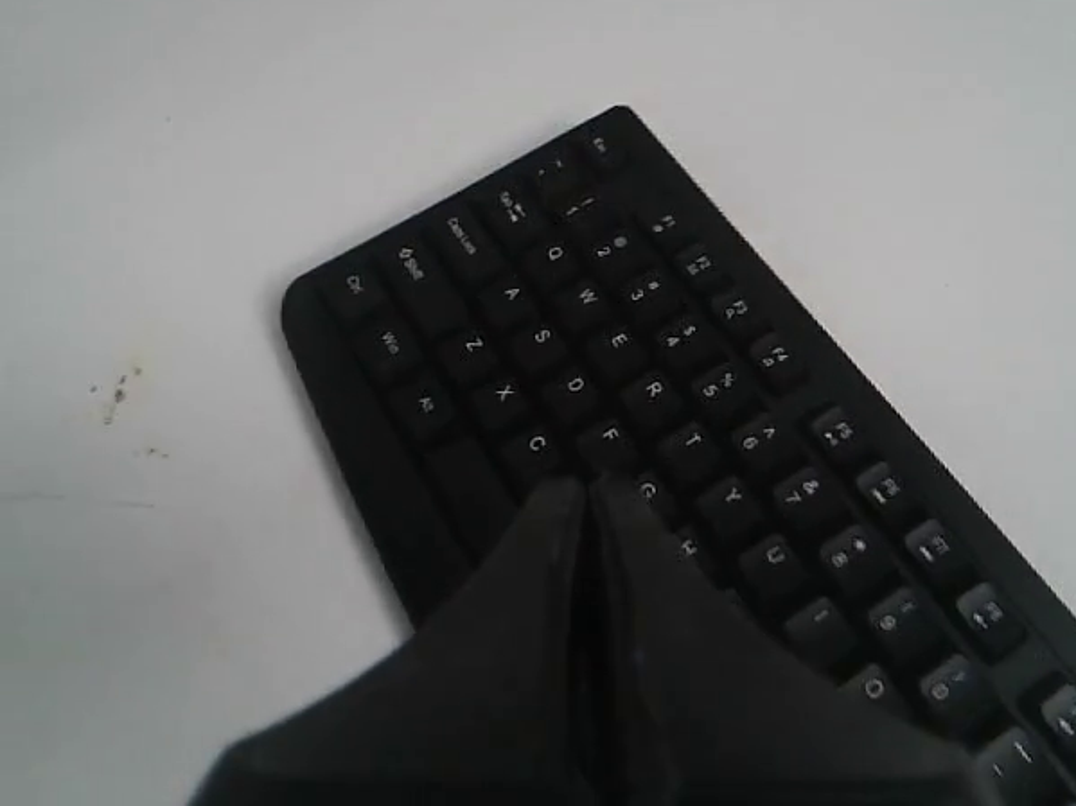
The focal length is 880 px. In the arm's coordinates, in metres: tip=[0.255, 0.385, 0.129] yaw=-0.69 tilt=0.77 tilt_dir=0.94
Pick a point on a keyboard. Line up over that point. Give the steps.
Keyboard: pixel (572, 316)
Going straight down, the gripper lands at: (594, 662)
Offset right in the picture ≈ -0.006 m
Offset up in the picture ≈ 0.099 m
Picture right, in the arm's axes = (cos(yaw), sin(yaw)) = (cos(-0.69), sin(-0.69)) = (0.771, -0.637)
Picture up, in the arm's axes = (-sin(yaw), cos(yaw)) = (0.637, 0.771)
Move = offset right * picture right + offset up * picture up = -0.006 * (0.771, -0.637) + 0.099 * (0.637, 0.771) = (0.058, 0.080) m
New position = tip + move = (0.255, 0.385) + (0.058, 0.080) = (0.313, 0.465) m
Length of the move = sqrt(0.058^2 + 0.080^2) = 0.099 m
Lined up before moving (within 0.02 m)? 0.099 >= 0.02, so no
